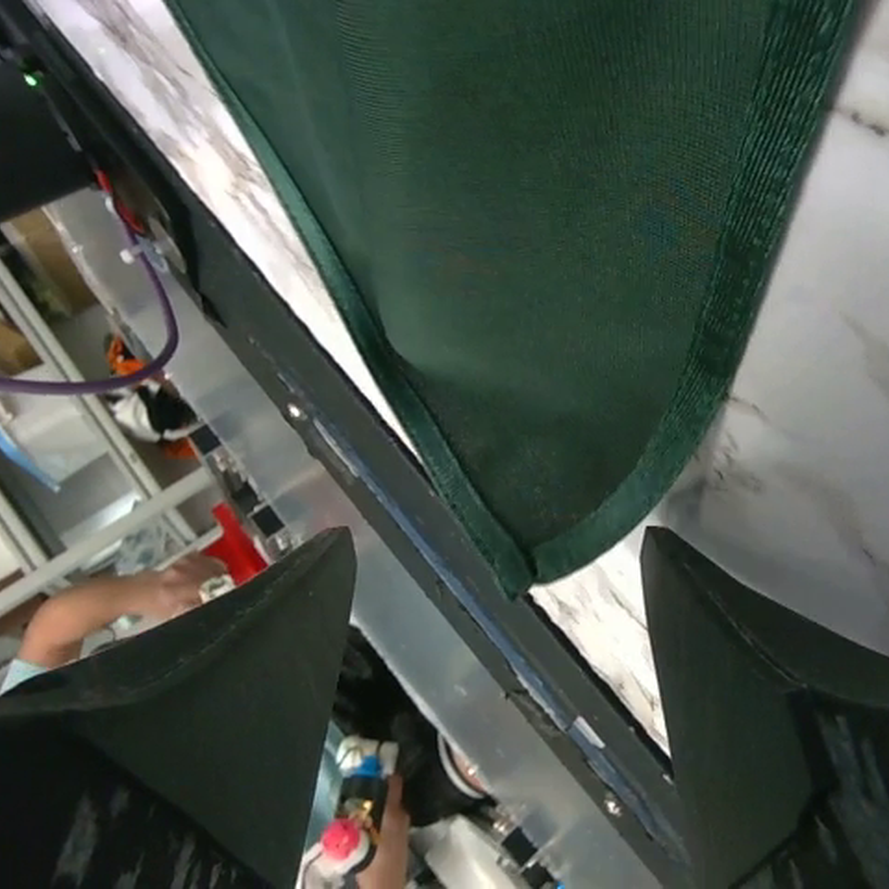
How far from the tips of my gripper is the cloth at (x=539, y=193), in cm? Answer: About 7.0 centimetres
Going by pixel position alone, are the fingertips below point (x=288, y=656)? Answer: No
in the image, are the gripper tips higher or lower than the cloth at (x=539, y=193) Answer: Lower
